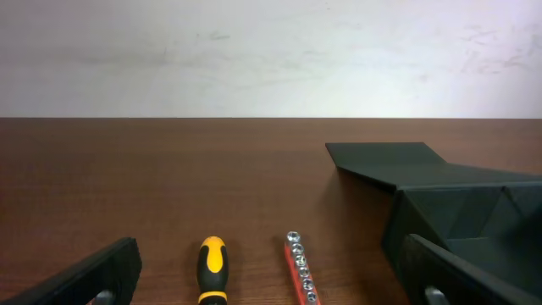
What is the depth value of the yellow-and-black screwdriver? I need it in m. Approx. 0.252 m
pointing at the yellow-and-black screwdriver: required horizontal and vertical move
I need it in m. Left by 0.055 m, then down by 0.139 m
